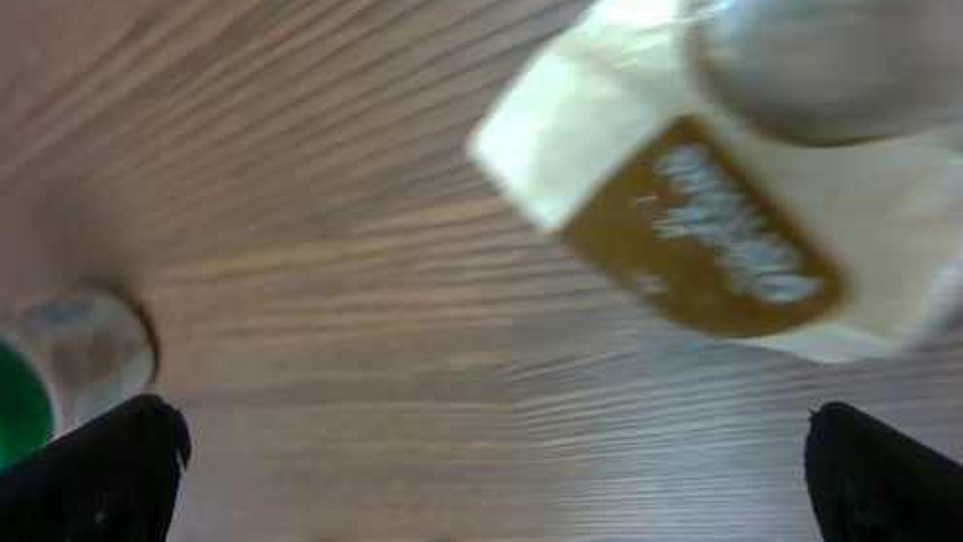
The scene depth at the bottle at [35, 375] is 29 cm.
The lateral move that lines the hand up with the bottle at [35, 375] is 22 cm to the left.
